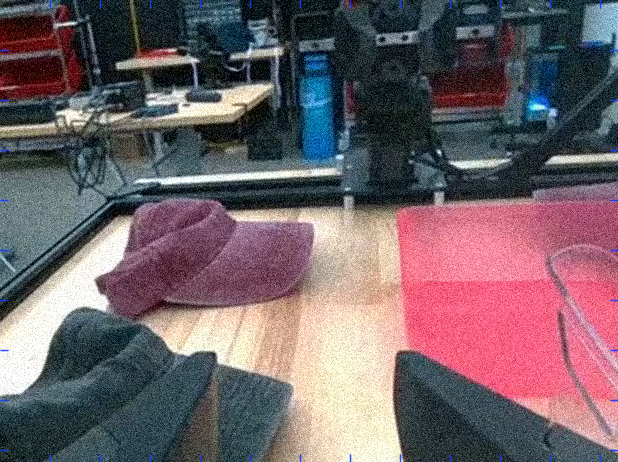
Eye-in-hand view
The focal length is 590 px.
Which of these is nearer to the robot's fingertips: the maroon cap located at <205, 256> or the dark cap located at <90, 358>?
The dark cap
